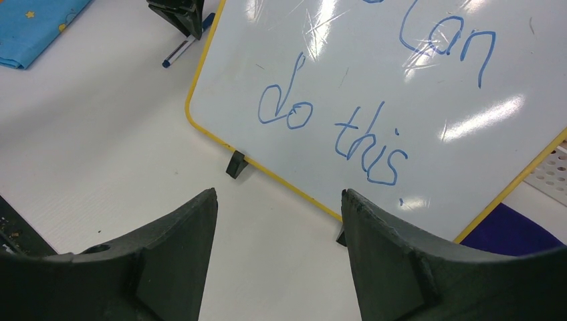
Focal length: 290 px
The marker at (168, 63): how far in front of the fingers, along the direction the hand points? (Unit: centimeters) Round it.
Around 31 cm.
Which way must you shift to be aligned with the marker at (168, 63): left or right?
Left.
